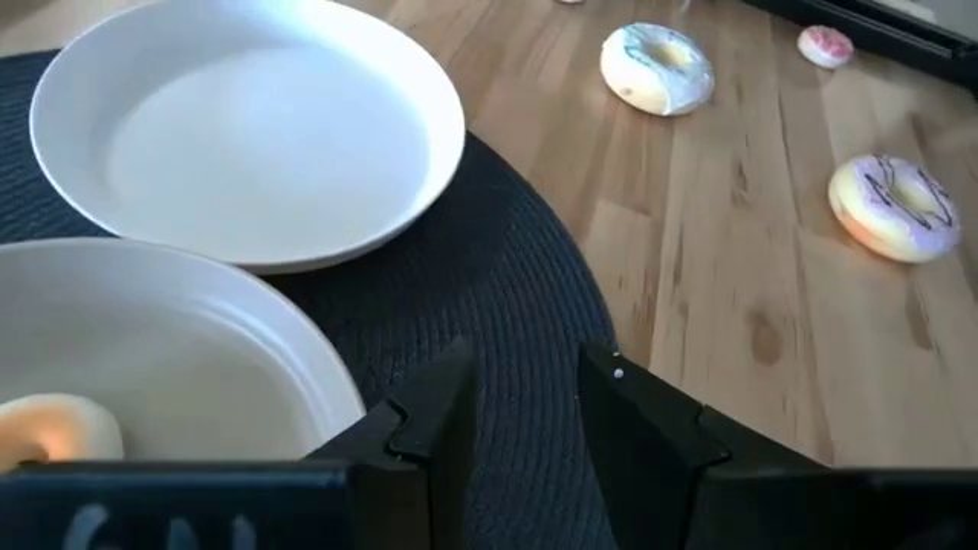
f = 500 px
Input: Sharing only one half of the picture, right or left, which half would mostly leave out the small donut at pixel <657, 69>?
Output: Left.
Input: If the pale glazed donut at pixel <894, 208> were moved to the other side of the small donut at pixel <657, 69>, which way would it travel in the picture, right or left?
Output: Left.
